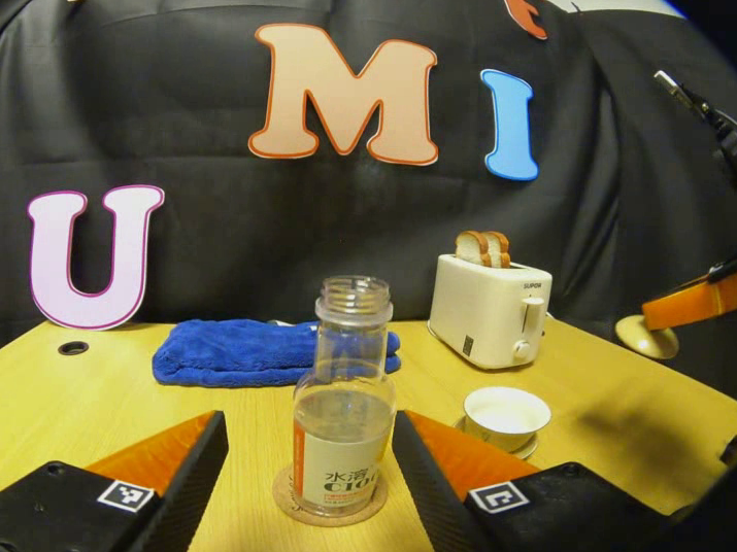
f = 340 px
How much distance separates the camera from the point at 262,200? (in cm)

50.9 centimeters

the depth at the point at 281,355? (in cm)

41.0 centimeters

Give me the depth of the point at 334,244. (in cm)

57.8 centimeters

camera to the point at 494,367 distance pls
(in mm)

447 millimeters

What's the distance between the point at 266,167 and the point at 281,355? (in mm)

338 millimeters

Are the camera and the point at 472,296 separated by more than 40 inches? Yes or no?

No

